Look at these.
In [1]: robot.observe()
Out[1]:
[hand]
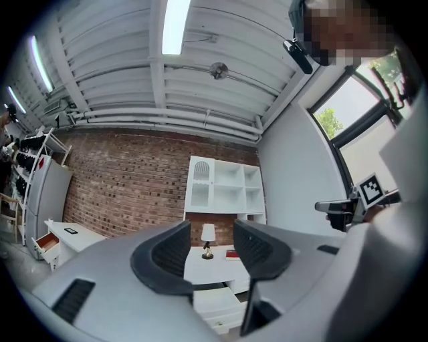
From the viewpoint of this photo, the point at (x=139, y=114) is 1.39 meters away.
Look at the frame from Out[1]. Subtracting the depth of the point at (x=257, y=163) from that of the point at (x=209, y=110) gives -0.52 meters.
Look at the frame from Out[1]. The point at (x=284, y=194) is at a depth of 1.33 meters.
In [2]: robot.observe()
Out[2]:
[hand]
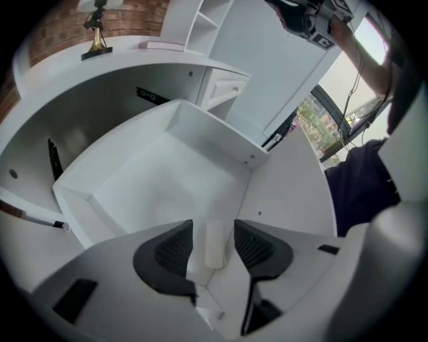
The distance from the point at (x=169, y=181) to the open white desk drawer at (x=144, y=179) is 0.05 meters.
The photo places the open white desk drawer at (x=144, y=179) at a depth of 0.18 meters.
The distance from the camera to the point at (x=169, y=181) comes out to 0.20 meters.
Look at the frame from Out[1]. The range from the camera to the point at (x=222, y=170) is 1.54 meters.
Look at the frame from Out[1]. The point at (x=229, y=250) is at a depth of 1.07 meters.
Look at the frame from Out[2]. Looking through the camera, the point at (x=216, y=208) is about 0.21 meters away.
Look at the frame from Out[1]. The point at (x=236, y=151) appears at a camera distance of 1.91 meters.
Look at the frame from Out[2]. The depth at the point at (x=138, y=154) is 0.20 meters.
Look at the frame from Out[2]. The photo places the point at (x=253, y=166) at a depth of 0.29 meters.
